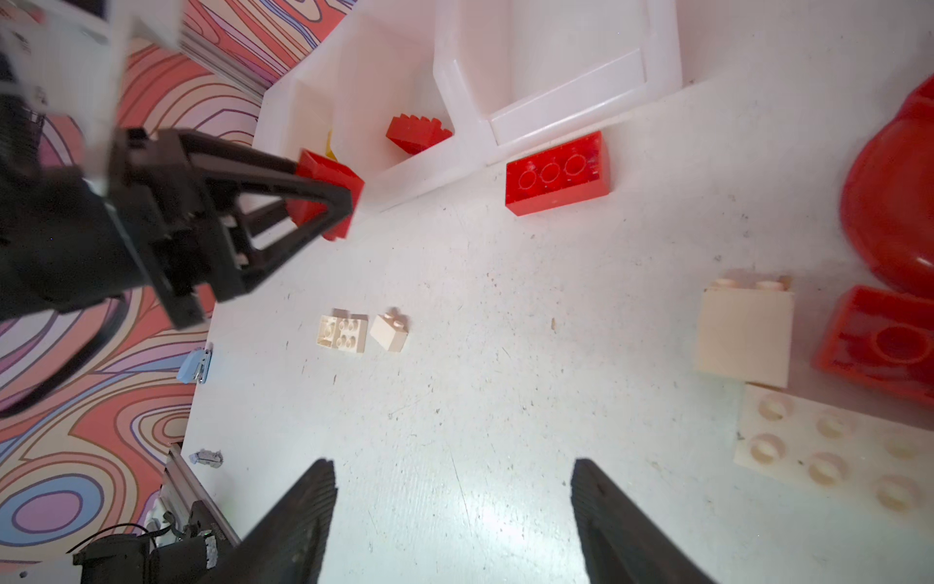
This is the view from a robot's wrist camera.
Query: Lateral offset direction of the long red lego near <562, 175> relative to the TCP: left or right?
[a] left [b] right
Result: b
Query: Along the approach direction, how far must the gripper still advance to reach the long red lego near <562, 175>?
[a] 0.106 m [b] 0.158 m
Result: b
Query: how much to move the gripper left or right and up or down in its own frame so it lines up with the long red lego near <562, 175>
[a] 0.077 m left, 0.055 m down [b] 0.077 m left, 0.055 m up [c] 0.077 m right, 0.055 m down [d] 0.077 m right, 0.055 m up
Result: d
